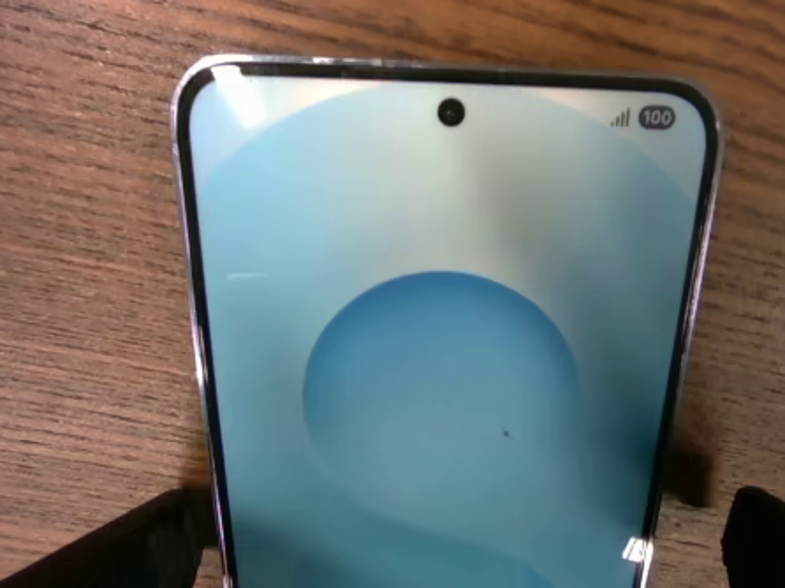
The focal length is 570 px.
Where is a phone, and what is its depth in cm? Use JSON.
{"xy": [447, 213], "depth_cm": 8.2}
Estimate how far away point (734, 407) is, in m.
0.098
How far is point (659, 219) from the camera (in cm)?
8.4
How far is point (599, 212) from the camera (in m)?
0.083
